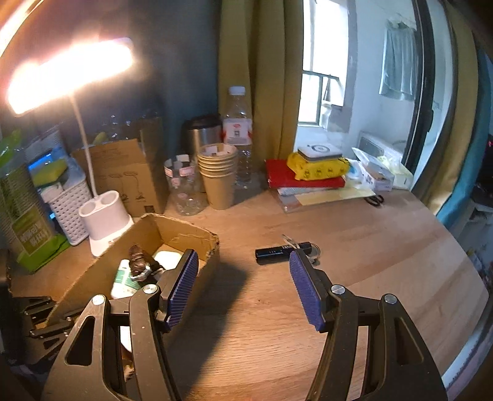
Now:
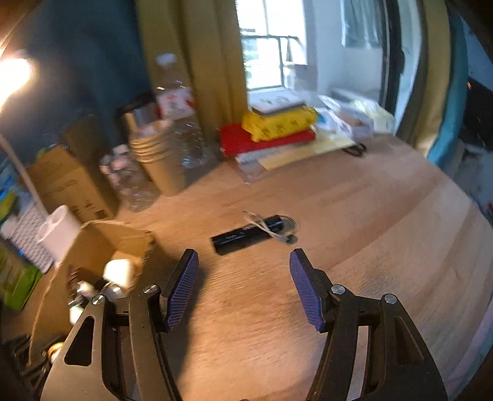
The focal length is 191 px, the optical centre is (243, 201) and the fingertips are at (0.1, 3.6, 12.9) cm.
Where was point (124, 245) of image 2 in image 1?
[176, 241]
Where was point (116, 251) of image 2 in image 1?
[164, 244]
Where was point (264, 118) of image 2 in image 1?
[308, 161]
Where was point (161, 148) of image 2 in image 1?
[224, 168]
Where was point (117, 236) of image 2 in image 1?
[174, 232]
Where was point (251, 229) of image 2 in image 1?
[288, 249]
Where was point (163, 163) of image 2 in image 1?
[221, 181]
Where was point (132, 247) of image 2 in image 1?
[183, 244]
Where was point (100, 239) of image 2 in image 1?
[153, 230]
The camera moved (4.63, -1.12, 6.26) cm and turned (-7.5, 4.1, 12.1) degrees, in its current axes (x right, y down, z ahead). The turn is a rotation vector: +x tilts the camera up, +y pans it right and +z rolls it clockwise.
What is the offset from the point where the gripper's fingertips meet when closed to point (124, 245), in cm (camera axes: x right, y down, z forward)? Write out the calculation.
In image 1: (176, 241)
Lens distortion: too large to triangulate
Depth ~ 21.0 cm
Right of the camera ~ -15.5 cm
Down from the camera ~ 5.8 cm
Offset = (right, down, depth) - fingertips = (-15.5, 5.8, 21.0) - (0.1, 3.6, 12.9) = (-15.6, 2.2, 8.1) cm
Between the fingers? no
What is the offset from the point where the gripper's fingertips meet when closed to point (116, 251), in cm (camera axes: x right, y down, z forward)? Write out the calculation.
In image 1: (164, 244)
Lens distortion: too large to triangulate
Depth ~ 22.8 cm
Right of the camera ~ -18.7 cm
Down from the camera ~ 7.4 cm
Offset = (right, down, depth) - fingertips = (-18.7, 7.4, 22.8) - (0.1, 3.6, 12.9) = (-18.8, 3.8, 9.9) cm
Between the fingers? no
